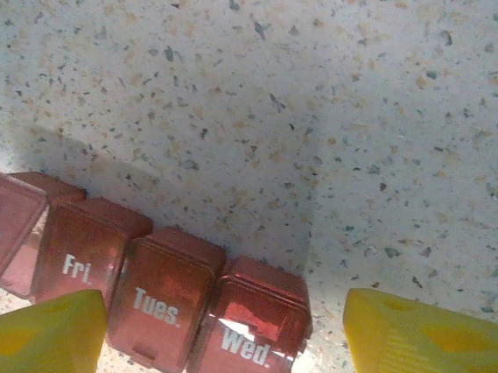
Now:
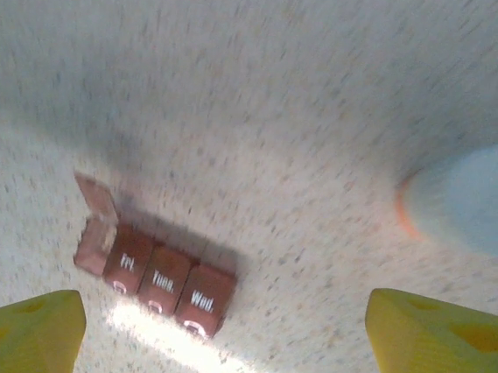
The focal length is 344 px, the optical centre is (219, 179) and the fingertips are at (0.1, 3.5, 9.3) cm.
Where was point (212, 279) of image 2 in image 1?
[264, 295]
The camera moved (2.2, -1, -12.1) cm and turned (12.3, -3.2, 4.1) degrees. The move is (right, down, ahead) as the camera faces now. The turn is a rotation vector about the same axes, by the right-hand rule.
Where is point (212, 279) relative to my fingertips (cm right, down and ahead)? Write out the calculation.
Match in image 1: (264, 295)
Lens distortion: small
With the camera's turn undone = (264, 295) rotated by (-12.3, 3.2, -4.1) degrees = (302, 382)
Shift in y = 382 − 279 = 103 px
Pixels from centre = 382 − 179 = 203 px
Depth = (focal length × move down − pixels from centre × move ahead) / shift = (344 × (-1) − 203 × (-12.1)) / 103 = (-344 − (-2456.3)) / 103 = 2112.3 / 103 = 20.5 cm
Right of the camera = (x − centre x) × depth / focal length = (212 − 219) × 20.5 / 344 = -0.4 cm
Down from the camera = (y − centre y) × depth / focal length = (279 − 179) × 20.5 / 344 = 6.0 cm
From the fingertips = (right, down, depth) − fingertips = (-0.4, 6.0, 20.5) − (0.1, 3.5, 9.3) = (-0.5, 2.5, 11.2) cm
If I closed now, would that point be between the fingertips? no
